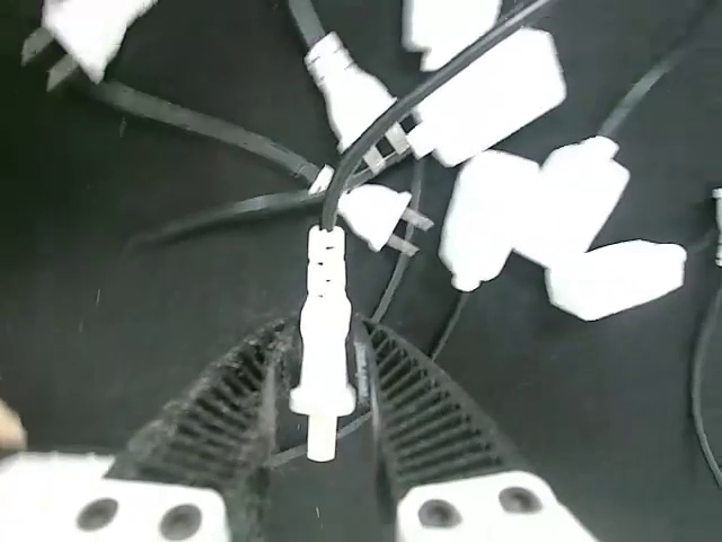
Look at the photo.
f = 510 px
Is the distance from the camera to pixel column 112, row 265 greater than the distance to the white two-prong plug at pixel column 322, row 356? Reply YES or NO.
YES.

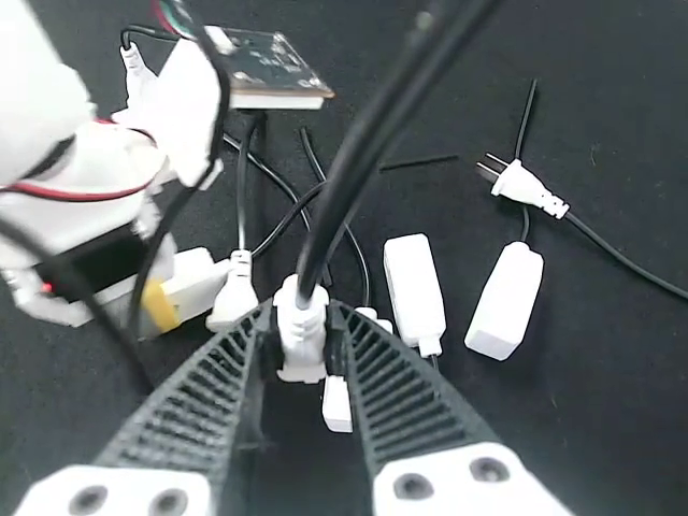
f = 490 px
Is the distance from the camera to pixel column 114, row 68 greater than the distance to the white plug at pixel column 300, row 345? Reply YES or NO.
YES.

